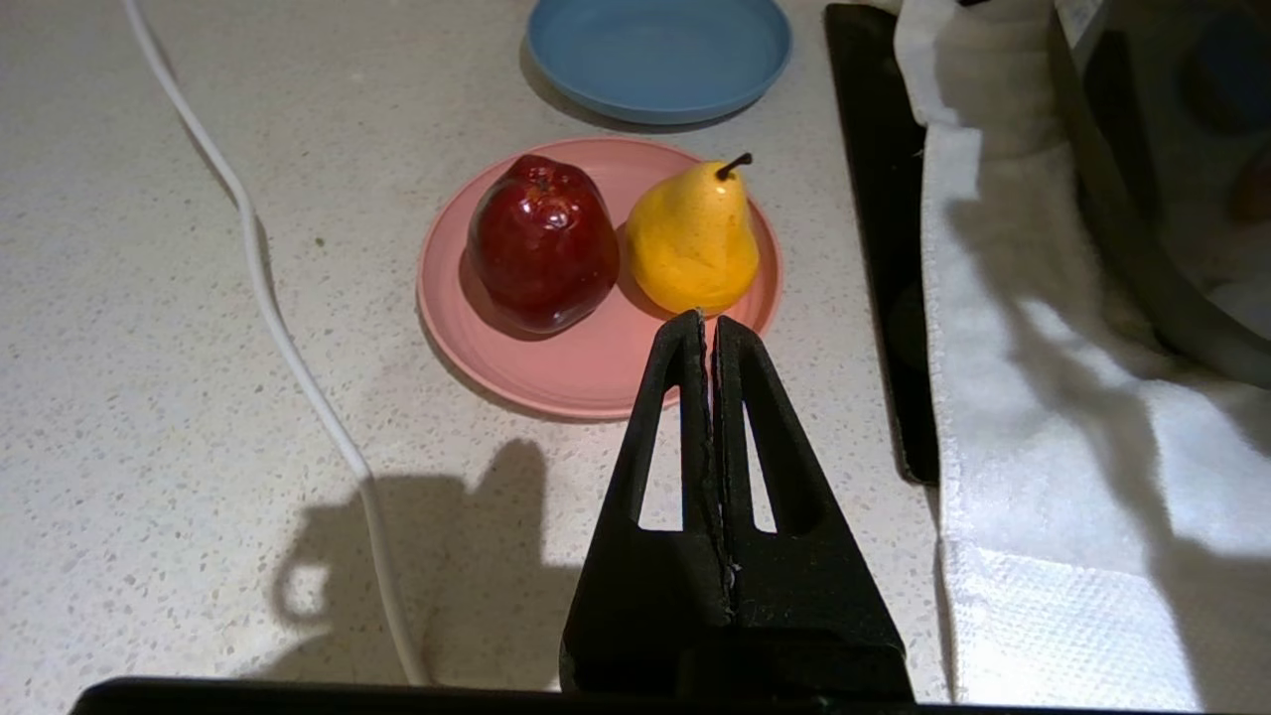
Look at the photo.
If the white towel at [1105, 445] stays put, which way does the yellow fruit at [690, 236] go to reach it, right or left? Answer: Right.
Using the pink plate at [567, 373] as the anchor, say whether the white towel at [1105, 445] is right or left of it in the image. Answer: Right.
Compared with the white towel at [1105, 445], is the red apple on the right or the left in the picture? Answer: Left.
Which way in the image, up or down, should the robot move the pink plate at [567, 373] to put it at the red apple? Answer: Up.
